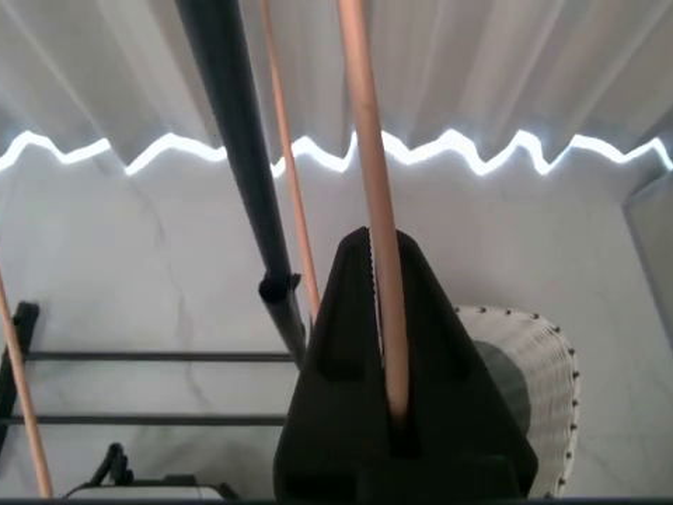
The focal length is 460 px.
### which one is more distant the point at [335, 91] or the point at [229, 192]
Format: JSON
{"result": "point at [229, 192]"}

### Distance of the point at [405, 111] from the lens? Use inches. Format: JSON
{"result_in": 47.1}

### what depth is the point at [504, 275] at
Use inches. Format: JSON
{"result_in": 46.2}

